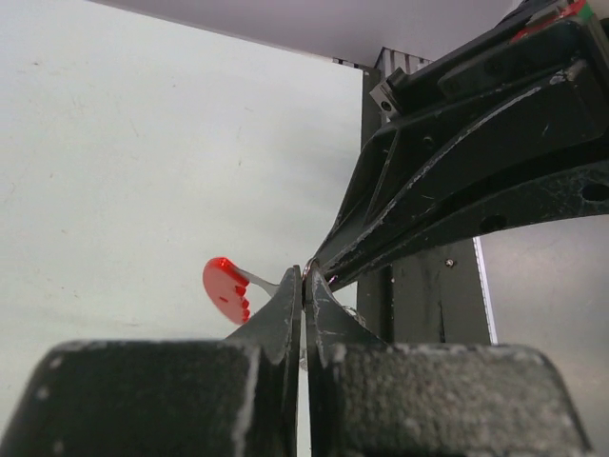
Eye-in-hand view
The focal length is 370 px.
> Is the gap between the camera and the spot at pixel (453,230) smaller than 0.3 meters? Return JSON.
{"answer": true}
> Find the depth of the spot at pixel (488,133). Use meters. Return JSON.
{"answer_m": 0.122}
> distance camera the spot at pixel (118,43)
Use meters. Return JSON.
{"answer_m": 0.550}
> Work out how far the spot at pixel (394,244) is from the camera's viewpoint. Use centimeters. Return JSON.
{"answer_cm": 15.4}
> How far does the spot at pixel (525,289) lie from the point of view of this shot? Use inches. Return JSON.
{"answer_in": 18.8}
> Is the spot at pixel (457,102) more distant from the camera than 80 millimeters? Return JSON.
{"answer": true}
